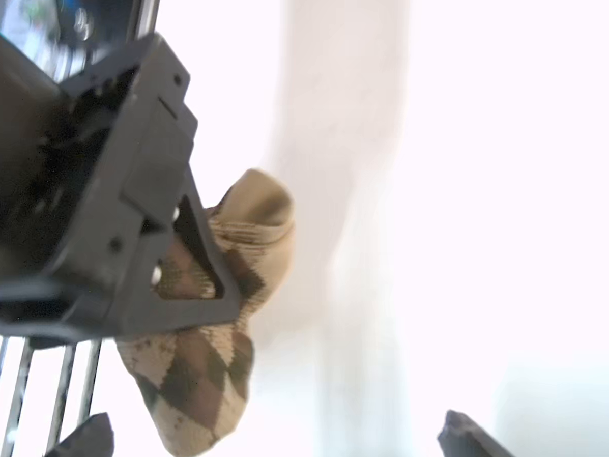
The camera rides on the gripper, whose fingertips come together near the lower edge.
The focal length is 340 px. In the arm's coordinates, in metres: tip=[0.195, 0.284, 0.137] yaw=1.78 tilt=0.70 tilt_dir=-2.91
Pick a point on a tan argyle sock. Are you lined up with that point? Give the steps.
Tan argyle sock: at (198, 381)
Going straight down, the gripper lands at: (276, 372)
Gap right in the image: about -0.028 m
Gap up in the image: about 0.009 m (measured in the arm's xy plane; from this camera angle, the point appears below the landing spot)
Image right, in the arm's axes = (cos(yaw), sin(yaw)) = (cos(1.78), sin(1.78)) = (-0.208, 0.978)
Image up, in the arm's axes = (-sin(yaw), cos(yaw)) = (-0.978, -0.208)
Move = gap right * image right + gap up * image up = -0.028 * (-0.208, 0.978) + 0.009 * (-0.978, -0.208) = (-0.003, -0.029) m
Goal = tip + move = (0.195, 0.284) + (-0.003, -0.029) = (0.192, 0.255) m
Distance to move = sqrt((-0.003)^2 + (-0.029)^2) = 0.029 m
Lined up (within 0.02 m)? 0.029 >= 0.02, so no
